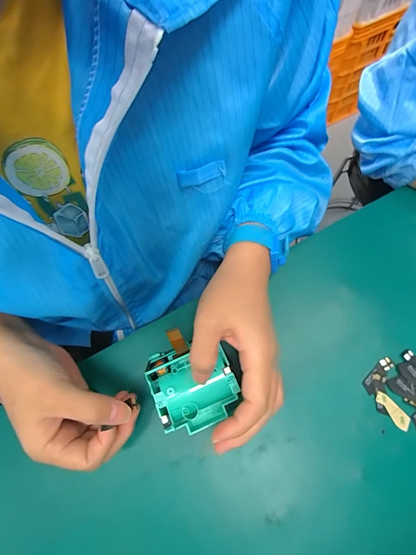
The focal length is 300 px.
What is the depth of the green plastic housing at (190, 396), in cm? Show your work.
Edges: (173, 350), (200, 431)
True size ≈ 8.0 cm
Size in the image = sqrt((200 - 173)^2 + (431 - 350)^2) = 85 px
Distance = focal length * true size / size in the image = 300 * 8.0 / 85 = 28.2 cm
